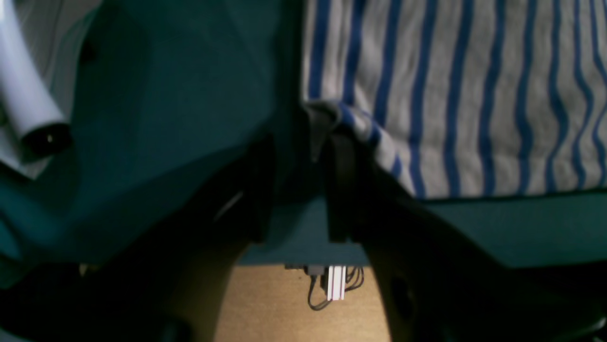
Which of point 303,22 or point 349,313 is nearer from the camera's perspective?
point 303,22

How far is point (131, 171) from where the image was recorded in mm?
111

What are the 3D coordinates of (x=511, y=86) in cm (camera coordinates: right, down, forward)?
(9.9, -4.3, 12.4)

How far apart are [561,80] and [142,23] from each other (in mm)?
196

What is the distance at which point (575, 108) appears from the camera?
0.421 ft

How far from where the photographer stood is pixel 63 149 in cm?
10.5

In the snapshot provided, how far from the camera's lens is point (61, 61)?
0.321ft

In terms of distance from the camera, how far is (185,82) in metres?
0.11

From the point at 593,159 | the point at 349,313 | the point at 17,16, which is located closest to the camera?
the point at 17,16

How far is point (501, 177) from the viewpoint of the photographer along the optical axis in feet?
0.42

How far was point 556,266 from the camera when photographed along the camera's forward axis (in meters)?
0.14

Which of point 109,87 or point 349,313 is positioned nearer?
point 109,87

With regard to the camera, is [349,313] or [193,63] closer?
[193,63]

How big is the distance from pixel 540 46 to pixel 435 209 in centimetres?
9.4

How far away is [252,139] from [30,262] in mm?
116

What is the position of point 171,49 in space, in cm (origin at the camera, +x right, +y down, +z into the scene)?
(-5.7, -5.2, 10.7)

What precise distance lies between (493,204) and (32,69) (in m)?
0.21

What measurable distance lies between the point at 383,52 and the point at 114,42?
0.11 m

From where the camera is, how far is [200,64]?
109mm

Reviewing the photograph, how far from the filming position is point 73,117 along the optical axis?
10.6cm

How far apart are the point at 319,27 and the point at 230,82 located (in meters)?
0.04

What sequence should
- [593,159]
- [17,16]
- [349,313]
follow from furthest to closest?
[349,313] → [593,159] → [17,16]

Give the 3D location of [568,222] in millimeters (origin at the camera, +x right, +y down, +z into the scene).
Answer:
(144, 27, 140)
